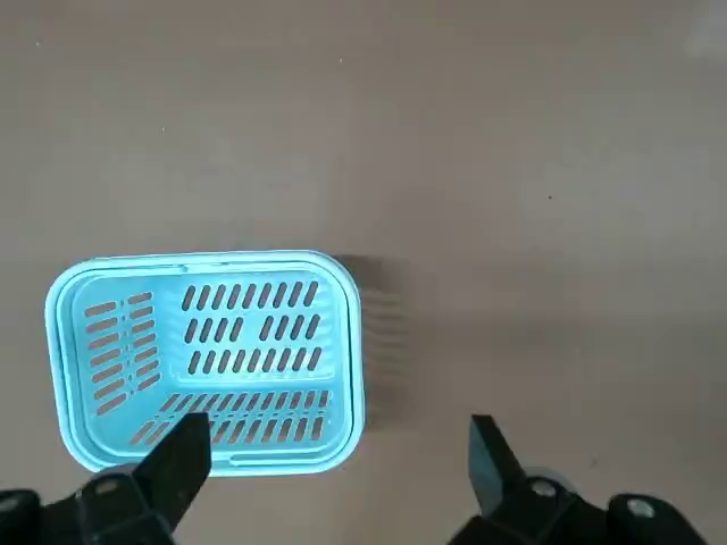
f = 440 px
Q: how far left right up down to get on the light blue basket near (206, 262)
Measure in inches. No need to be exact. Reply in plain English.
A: Approximately 6 in left and 1 in up.
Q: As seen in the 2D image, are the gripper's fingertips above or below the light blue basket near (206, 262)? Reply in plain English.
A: In the 2D image, the gripper's fingertips are below the light blue basket near (206, 262).
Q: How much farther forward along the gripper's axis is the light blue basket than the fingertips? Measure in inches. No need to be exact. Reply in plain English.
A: 11 in ahead.
